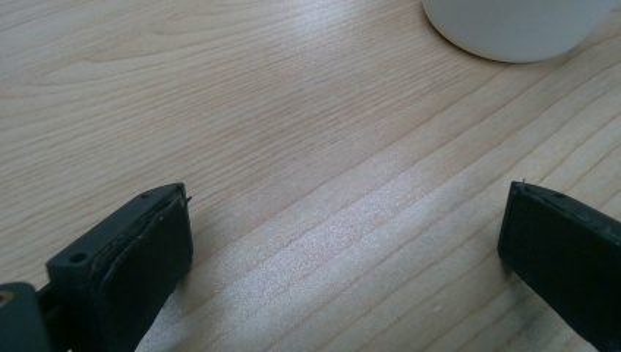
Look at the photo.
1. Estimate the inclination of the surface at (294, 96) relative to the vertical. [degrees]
90
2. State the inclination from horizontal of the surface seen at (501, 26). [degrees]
86
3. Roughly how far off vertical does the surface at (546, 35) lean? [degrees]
4
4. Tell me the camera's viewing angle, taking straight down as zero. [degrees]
25
